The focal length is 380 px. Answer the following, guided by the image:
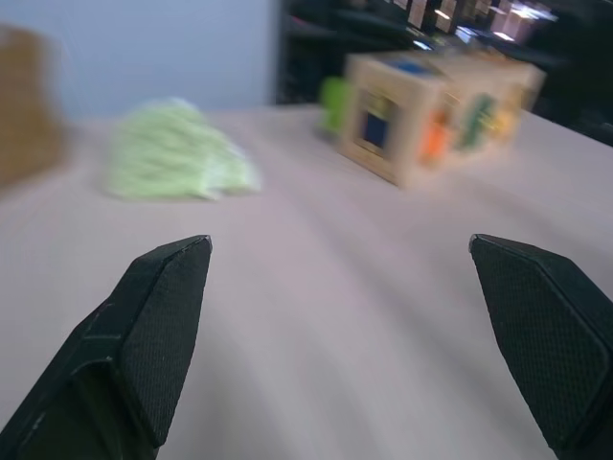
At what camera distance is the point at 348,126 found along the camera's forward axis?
1.600 ft

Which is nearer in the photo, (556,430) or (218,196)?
(556,430)

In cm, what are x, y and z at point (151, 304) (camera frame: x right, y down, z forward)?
(-2.7, 1.3, 6.7)

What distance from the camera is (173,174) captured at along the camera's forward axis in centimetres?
37.4

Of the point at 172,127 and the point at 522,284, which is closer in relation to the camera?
the point at 522,284

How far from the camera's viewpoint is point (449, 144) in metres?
0.477

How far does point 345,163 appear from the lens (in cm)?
50.9

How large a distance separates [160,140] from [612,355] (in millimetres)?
388

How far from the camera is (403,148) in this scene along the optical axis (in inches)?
16.99

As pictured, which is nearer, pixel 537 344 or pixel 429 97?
pixel 537 344

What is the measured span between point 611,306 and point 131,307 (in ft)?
0.271

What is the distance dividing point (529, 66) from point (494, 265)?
22.57 inches

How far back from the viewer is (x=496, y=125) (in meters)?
0.543

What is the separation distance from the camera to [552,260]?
0.076m

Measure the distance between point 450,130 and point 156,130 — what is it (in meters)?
0.341

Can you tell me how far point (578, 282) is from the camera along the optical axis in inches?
2.75

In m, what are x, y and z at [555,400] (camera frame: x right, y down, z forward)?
(0.045, 0.031, 0.067)

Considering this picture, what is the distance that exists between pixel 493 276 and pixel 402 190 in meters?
0.378

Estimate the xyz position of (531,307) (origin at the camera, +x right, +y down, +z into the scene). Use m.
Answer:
(0.045, 0.015, 0.075)

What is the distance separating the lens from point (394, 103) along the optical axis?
42.2 cm
